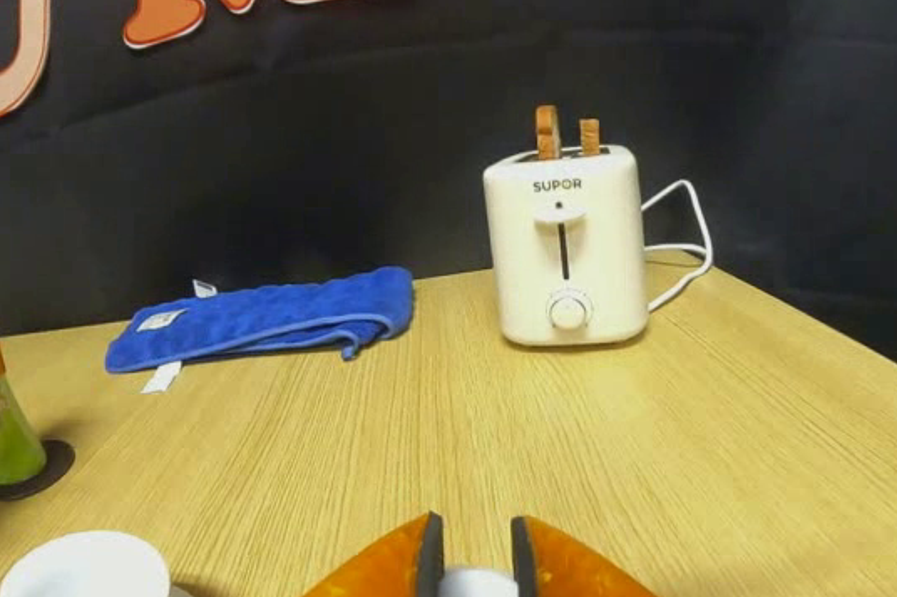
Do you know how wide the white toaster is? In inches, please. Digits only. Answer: 4.7
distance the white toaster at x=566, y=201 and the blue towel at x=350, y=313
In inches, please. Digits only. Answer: 10.1
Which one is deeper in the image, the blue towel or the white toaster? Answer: blue towel
